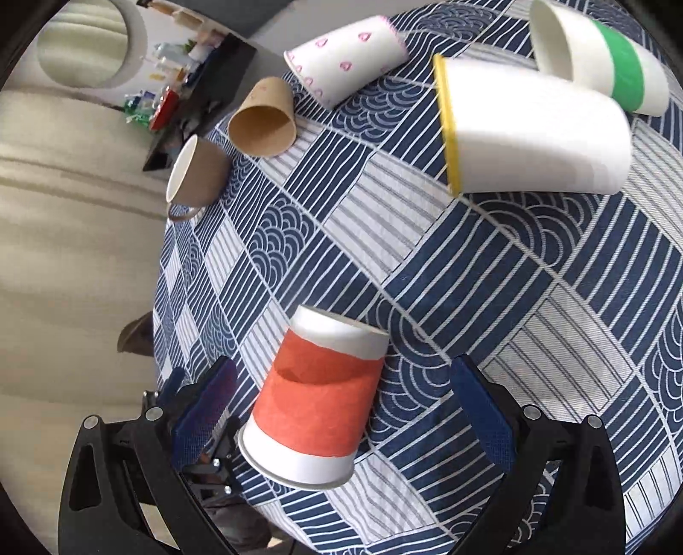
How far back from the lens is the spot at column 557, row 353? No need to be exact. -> 9 cm
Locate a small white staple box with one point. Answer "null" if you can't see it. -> null
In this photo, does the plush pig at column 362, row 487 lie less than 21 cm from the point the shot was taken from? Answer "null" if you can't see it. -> null
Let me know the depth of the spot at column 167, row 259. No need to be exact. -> 45 cm
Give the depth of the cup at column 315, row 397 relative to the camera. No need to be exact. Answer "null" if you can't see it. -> 11 cm
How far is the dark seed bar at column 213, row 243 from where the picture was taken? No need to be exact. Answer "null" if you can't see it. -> null
